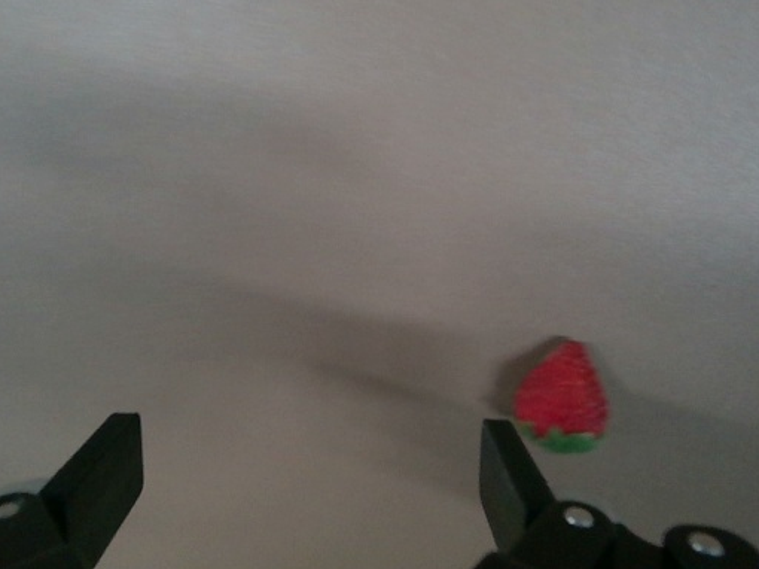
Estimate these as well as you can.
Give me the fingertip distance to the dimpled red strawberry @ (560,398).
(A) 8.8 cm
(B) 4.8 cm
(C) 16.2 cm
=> (A) 8.8 cm
